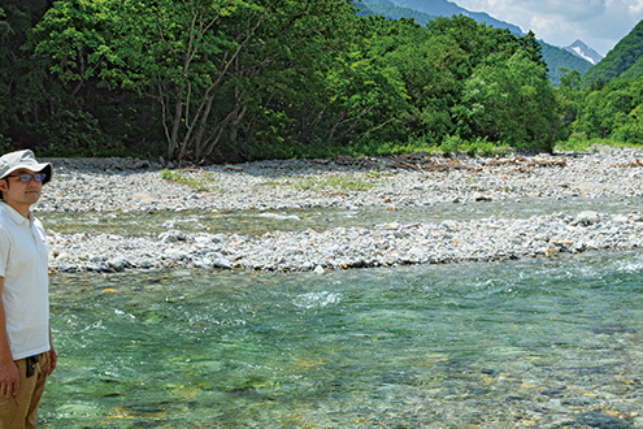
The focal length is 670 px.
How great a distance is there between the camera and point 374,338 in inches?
310

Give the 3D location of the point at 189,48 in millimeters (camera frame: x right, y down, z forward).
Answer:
(-5474, -7011, 27741)

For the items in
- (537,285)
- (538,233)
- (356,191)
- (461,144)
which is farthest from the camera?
(461,144)

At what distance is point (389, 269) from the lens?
456 inches

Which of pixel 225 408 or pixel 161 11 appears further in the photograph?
pixel 161 11

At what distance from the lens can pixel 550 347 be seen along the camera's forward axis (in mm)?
7351

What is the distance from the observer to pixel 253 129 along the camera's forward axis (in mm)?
36210

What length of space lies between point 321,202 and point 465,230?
258 inches

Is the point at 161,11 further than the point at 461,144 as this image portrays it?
No

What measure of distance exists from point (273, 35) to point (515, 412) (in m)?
26.4

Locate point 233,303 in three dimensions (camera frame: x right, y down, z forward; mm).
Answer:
(-1150, 1127, 9354)

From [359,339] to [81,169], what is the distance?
20910 millimetres

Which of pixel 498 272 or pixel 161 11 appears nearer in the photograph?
pixel 498 272

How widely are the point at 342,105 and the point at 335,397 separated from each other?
3482cm

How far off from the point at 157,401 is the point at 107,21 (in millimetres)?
25443

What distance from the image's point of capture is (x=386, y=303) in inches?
370

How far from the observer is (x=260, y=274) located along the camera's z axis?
36.4ft

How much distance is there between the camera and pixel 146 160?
30.1 metres

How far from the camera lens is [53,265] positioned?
10.9m

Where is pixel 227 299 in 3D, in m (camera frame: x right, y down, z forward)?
(-1.25, 1.10, 9.55)

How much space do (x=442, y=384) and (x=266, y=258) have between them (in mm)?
5862

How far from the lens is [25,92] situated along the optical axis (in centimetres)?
3052

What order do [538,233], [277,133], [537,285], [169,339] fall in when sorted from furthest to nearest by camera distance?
[277,133], [538,233], [537,285], [169,339]
